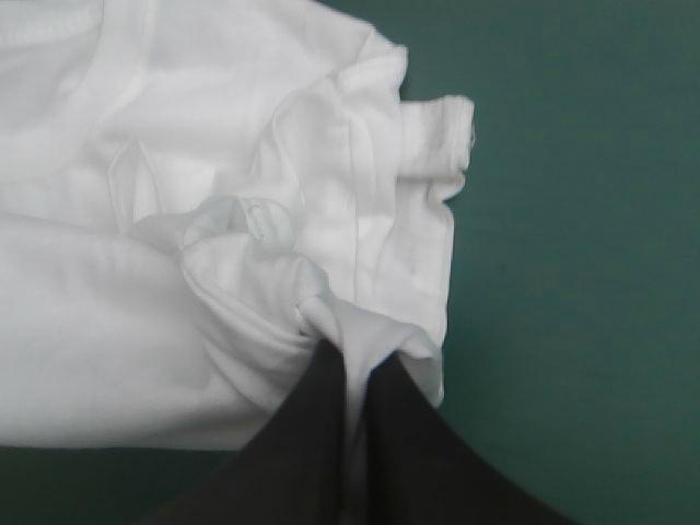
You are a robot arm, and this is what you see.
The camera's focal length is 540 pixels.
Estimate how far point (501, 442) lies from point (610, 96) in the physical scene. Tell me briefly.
Point (610, 96) and point (501, 442) sit about 16.0 centimeters from each other.

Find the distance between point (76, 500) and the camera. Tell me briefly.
The camera is separated from point (76, 500) by 24.9 centimeters.

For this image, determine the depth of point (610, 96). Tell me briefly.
The image puts point (610, 96) at a depth of 24.2 centimeters.

